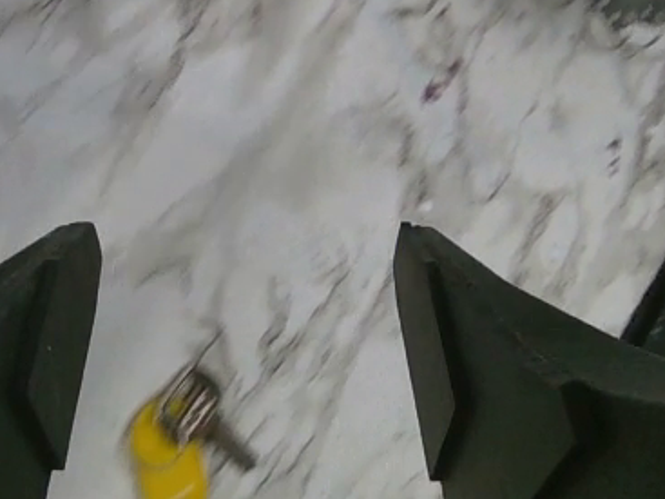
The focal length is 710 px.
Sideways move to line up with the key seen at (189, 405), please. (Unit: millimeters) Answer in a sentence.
The arm's lateral step to align the jaws with the key seen at (189, 405) is 23 millimeters left.
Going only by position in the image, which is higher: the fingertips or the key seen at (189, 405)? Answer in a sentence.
In the image, the fingertips appear higher than the key seen at (189, 405).
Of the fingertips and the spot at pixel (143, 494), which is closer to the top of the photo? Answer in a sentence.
The fingertips are closer to the top edge than the spot at pixel (143, 494).
